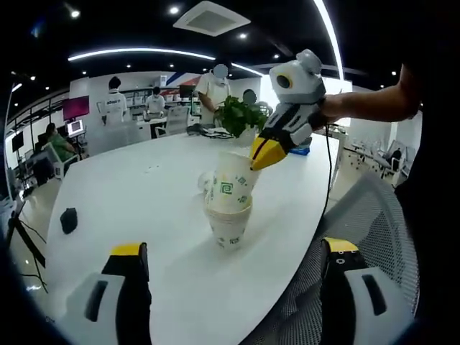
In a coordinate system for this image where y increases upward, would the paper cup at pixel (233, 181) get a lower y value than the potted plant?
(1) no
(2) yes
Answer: (2) yes
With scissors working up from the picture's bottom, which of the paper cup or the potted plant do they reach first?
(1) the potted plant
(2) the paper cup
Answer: (2) the paper cup
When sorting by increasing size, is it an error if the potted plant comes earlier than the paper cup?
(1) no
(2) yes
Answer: (2) yes
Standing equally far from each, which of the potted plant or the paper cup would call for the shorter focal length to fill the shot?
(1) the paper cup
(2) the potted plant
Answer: (2) the potted plant
